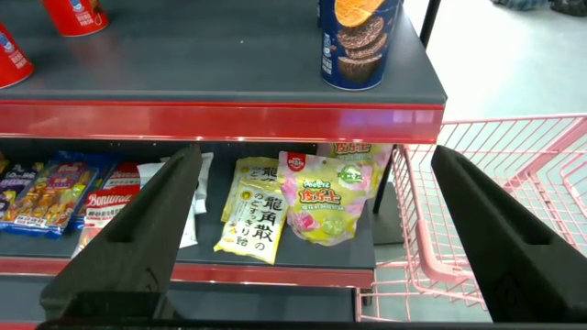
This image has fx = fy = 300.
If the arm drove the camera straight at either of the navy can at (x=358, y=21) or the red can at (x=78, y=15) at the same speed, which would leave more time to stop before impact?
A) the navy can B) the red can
B
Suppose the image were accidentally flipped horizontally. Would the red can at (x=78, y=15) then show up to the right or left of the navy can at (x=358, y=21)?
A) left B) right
B
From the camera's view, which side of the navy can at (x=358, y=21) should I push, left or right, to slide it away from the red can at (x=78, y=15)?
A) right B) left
B
